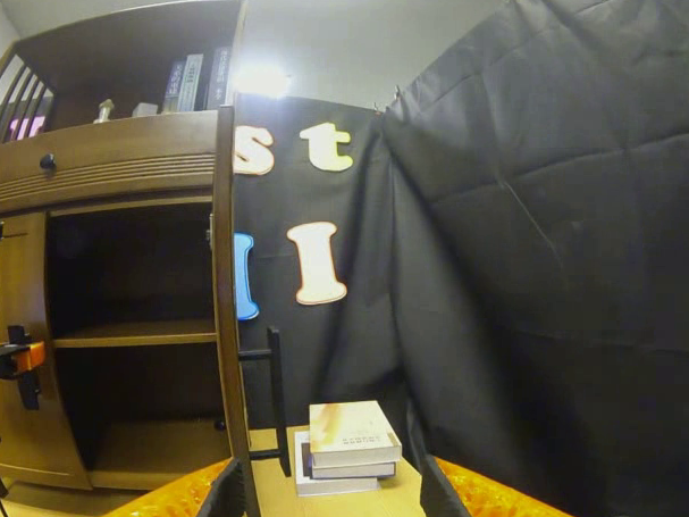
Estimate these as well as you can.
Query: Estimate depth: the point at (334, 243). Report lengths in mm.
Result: 1307mm
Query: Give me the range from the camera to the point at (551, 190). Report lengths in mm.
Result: 610mm
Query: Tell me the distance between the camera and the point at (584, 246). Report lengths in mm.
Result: 538mm
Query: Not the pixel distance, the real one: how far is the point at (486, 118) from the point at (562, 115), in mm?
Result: 267mm
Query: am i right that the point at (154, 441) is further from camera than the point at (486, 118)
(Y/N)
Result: N
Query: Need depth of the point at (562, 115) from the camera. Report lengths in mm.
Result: 562mm
